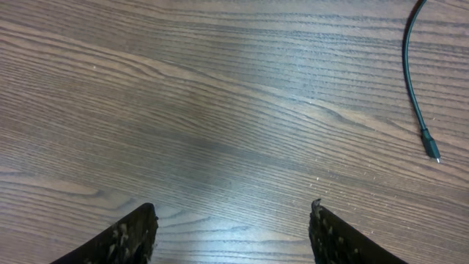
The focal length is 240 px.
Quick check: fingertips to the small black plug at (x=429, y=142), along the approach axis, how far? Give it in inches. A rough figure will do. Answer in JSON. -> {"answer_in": 6}
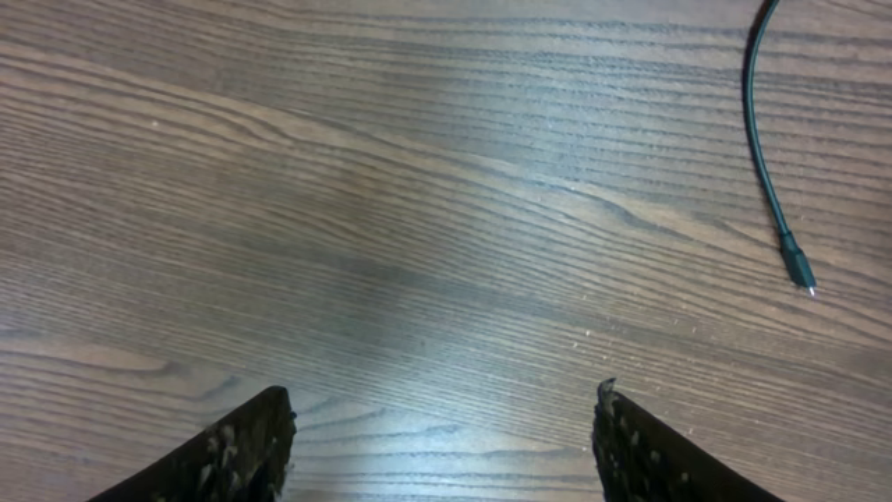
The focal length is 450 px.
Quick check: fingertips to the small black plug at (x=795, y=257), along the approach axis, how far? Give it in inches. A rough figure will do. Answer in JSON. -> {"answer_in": 6}
